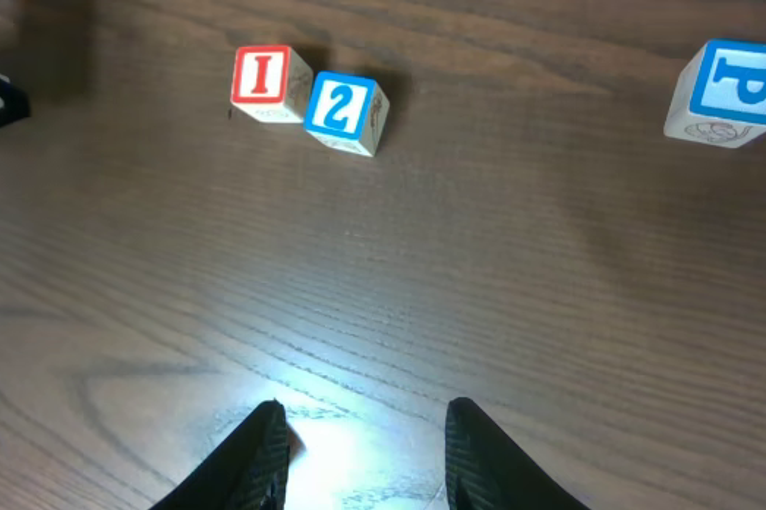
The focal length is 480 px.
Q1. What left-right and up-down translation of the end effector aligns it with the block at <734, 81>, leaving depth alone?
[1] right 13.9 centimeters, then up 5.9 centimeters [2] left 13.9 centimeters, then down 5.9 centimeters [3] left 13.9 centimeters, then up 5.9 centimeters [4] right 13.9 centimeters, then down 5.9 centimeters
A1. 1

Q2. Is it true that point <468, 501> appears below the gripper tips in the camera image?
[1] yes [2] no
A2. 1

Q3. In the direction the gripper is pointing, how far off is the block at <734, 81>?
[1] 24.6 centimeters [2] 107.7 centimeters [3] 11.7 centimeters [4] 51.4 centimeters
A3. 3

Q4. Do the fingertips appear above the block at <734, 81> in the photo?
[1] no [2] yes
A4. 1

